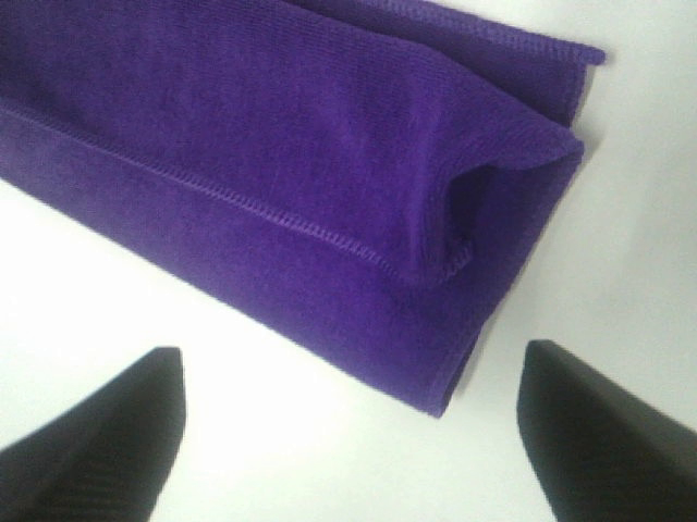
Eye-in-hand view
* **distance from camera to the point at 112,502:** 87 millimeters
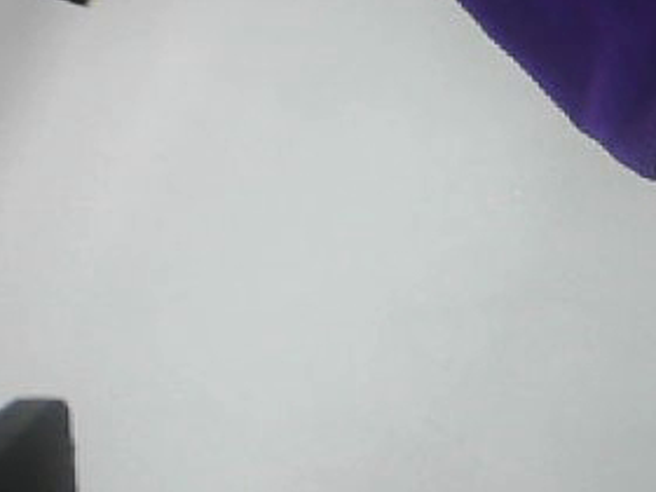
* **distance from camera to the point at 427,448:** 395 millimeters
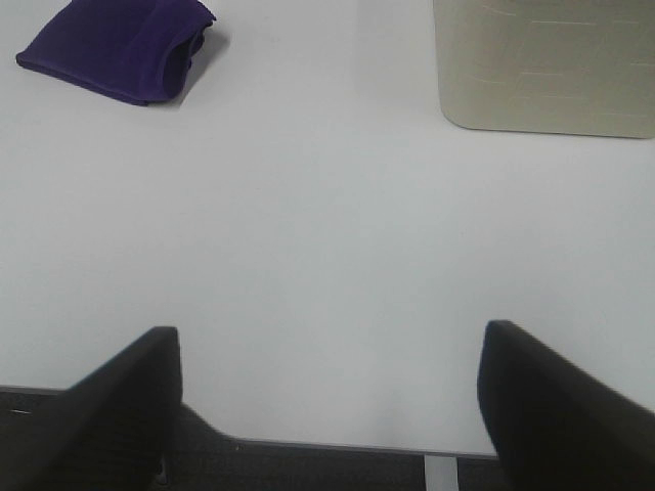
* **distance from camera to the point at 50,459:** 68 millimeters
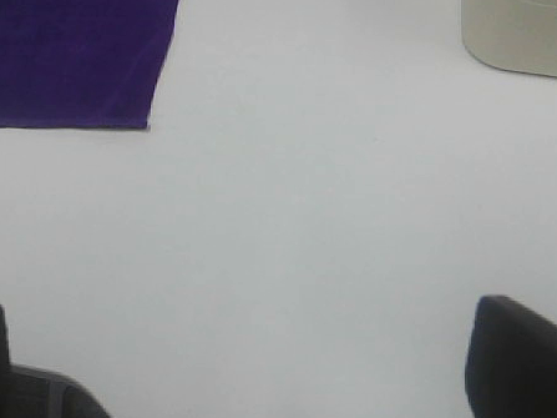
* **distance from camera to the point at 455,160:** 423 millimeters
